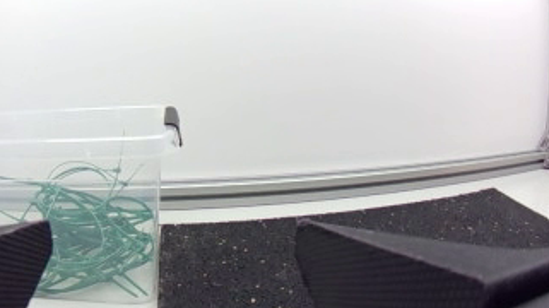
Q1. Say how much deeper the point at 288,272 sits than the point at 110,168.
A1. Around 4.5 inches.

Q2. Straight-line distance, the point at 72,182 to the point at 288,272?
A2. Around 9.6 inches.

Q3. For this image, determine the depth of the point at 195,206.
A3. Around 23.5 inches.

Q4. I want the one farther from the camera, the point at 98,156 or the point at 153,266.
A4. The point at 153,266.

Q5. Tell me how far into the scene the point at 454,171 sits, measured from the camera.
A5. Around 28.9 inches.

